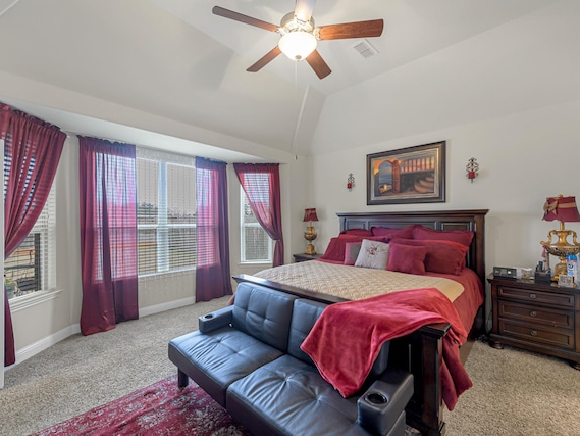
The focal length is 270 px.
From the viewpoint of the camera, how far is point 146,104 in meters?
3.09

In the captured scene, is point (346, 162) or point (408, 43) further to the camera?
point (346, 162)

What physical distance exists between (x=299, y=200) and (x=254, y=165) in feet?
3.51

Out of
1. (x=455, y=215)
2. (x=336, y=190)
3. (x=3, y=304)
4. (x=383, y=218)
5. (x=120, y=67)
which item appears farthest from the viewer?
(x=336, y=190)

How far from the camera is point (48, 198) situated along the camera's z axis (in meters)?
3.06

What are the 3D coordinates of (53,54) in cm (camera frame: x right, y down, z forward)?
(-208, -143, 235)

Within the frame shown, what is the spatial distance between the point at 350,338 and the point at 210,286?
3.39 metres

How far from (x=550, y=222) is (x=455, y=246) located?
3.45 feet

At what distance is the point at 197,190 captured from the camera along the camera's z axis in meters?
4.42

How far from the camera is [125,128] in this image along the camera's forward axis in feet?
10.1

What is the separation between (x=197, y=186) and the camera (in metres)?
4.41

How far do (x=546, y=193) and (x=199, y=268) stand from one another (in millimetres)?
4700

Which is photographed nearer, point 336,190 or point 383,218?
point 383,218

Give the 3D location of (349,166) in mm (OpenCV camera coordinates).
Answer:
(1034, -893, 4678)

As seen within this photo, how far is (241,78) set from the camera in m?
3.29

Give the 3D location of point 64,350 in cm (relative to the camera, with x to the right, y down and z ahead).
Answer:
(-239, 141, 284)

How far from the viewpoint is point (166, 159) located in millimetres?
4124

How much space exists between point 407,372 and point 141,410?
1842 mm

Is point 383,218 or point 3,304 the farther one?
point 383,218

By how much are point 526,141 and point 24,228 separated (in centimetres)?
550

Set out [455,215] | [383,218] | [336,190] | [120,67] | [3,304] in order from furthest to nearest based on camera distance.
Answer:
[336,190], [383,218], [455,215], [120,67], [3,304]

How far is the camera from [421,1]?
7.55 feet

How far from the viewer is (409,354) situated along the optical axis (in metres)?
1.64
